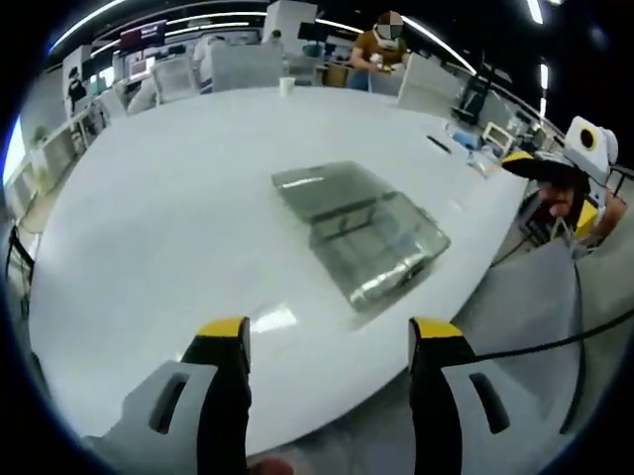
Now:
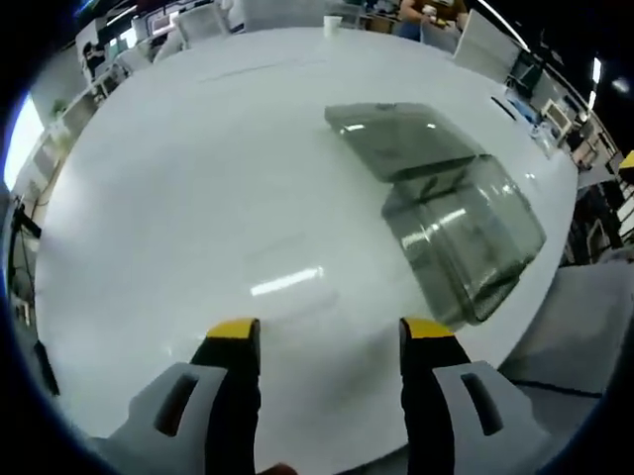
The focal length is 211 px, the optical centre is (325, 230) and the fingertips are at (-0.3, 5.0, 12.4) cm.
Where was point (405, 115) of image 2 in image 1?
[331, 173]
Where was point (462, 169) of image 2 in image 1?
[370, 207]
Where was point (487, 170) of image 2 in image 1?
[395, 204]
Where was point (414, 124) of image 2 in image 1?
[337, 179]
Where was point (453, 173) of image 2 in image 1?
[363, 211]
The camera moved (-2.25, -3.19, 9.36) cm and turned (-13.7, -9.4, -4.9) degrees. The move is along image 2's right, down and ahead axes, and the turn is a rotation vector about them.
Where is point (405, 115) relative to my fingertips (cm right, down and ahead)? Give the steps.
In image 1: (331, 173)
Lens distortion: too large to triangulate
Estimated depth ≈ 22.6 cm
Right of the camera ≈ 10.2 cm
Down from the camera ≈ -14.6 cm
Offset = (right, down, depth) − fingertips = (10.2, -14.6, 22.6) − (-0.3, 5.0, 12.4) = (10.5, -19.6, 10.2) cm
Between the fingers? no
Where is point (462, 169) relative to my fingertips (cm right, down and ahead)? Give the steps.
In image 1: (370, 207)
Lens distortion: too large to triangulate
Estimated depth ≈ 17.5 cm
Right of the camera ≈ 13.8 cm
Down from the camera ≈ -6.1 cm
Offset = (right, down, depth) − fingertips = (13.8, -6.1, 17.5) − (-0.3, 5.0, 12.4) = (14.1, -11.1, 5.1) cm
Between the fingers? no
